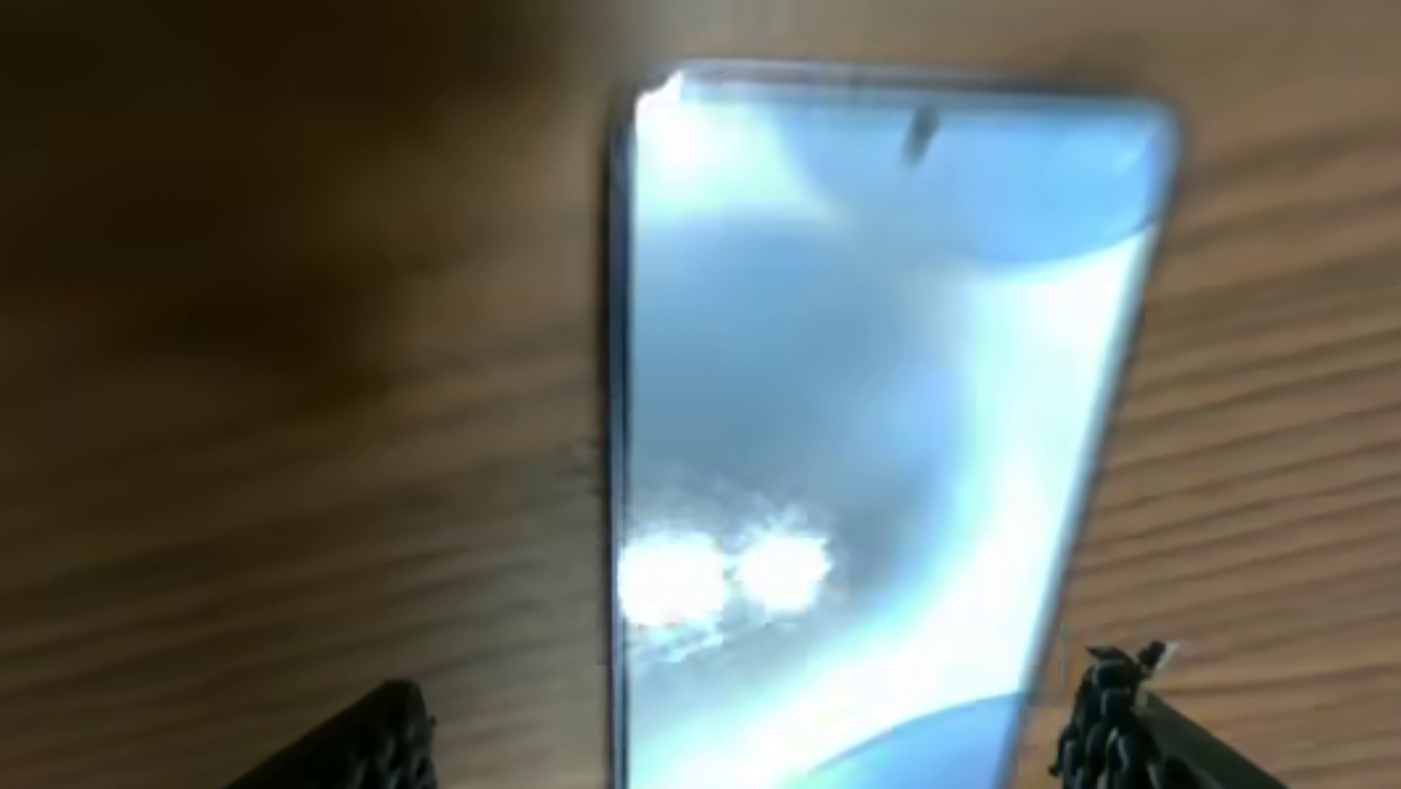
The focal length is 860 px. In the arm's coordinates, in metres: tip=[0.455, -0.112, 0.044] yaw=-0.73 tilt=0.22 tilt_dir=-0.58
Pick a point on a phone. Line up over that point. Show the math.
Phone: at (869, 449)
Going straight down, the gripper lands at: (660, 534)
Gap right in the picture: about 0.033 m
Gap up in the picture: about 0.012 m
Picture right, in the arm's axes = (cos(yaw), sin(yaw)) = (cos(-0.73), sin(-0.73)) = (0.745, -0.667)
Picture up, in the arm's axes = (-sin(yaw), cos(yaw)) = (0.667, 0.745)
Move = gap right * picture right + gap up * picture up = 0.033 * (0.745, -0.667) + 0.012 * (0.667, 0.745) = (0.033, -0.013) m
Target = tip + move = (0.455, -0.112) + (0.033, -0.013) = (0.488, -0.125) m
Length of the move = sqrt(0.033^2 + (-0.013)^2) = 0.035 m
Lined up already (within 0.02 m)? 0.035 >= 0.02, so no
